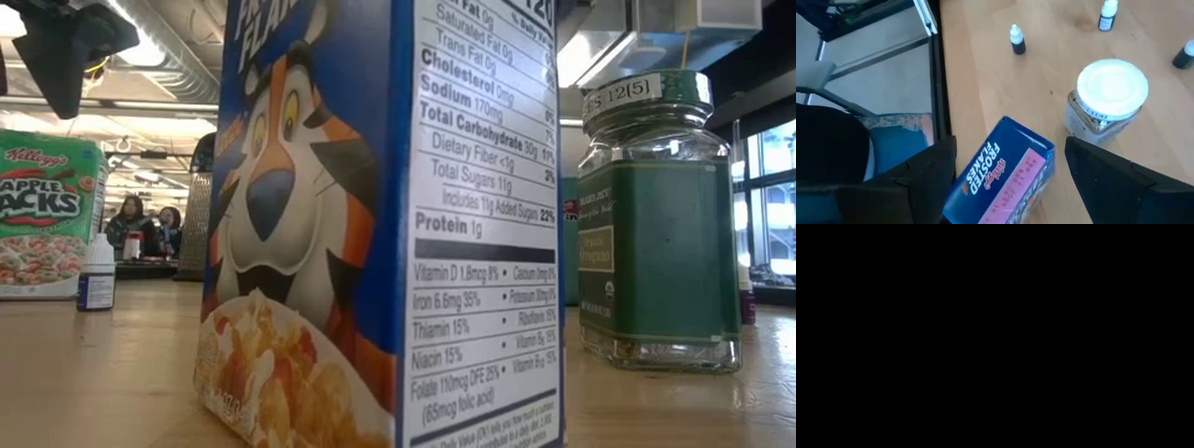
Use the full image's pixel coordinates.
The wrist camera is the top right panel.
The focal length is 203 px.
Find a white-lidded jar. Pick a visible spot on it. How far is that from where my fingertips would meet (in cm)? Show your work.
Where the fingertips would meet: pixel (1013, 145), depth ≈ 10.9 cm
White-lidded jar: pixel (1106, 100), depth ≈ 13.7 cm
Ahead = object depth - fingertip depth = 13.7 - 10.9 = 2.8 cm
Right of the fingertips ≈ 6.6 cm
Down from the fingertips ≈ -2.6 cm
Straight-line distance = √(ahead² + right² + down²) = √(2.8² + 6.6² + (-2.6)²) = 7.6 cm
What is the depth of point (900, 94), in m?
1.489
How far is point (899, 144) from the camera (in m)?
0.530
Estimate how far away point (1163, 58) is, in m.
0.243
